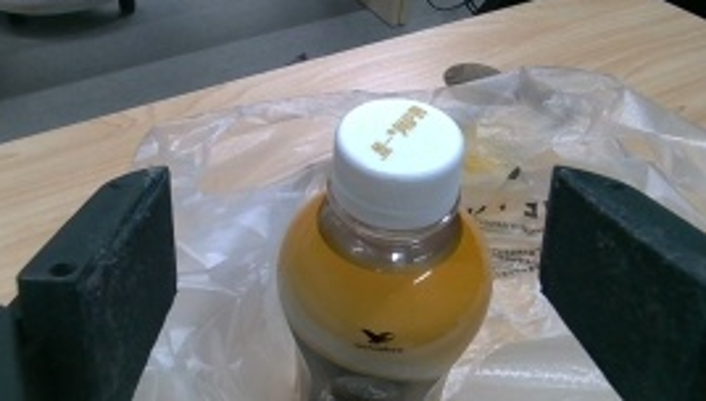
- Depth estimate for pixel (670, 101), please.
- Approx. 17.6 inches.
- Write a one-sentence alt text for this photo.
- A bottle with a white cap and an orange label stands in front of a clear plastic bag on a light wooden table, between two dark gripper jaws.
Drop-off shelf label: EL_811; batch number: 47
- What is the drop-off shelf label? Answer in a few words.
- EL_811
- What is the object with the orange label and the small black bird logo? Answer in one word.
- Bottle
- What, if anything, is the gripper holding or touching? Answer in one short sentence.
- The gripper isn't holding anything, as there is a gap on each side between its jaws and the item in the middle.
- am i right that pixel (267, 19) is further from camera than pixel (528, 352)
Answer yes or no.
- Yes.
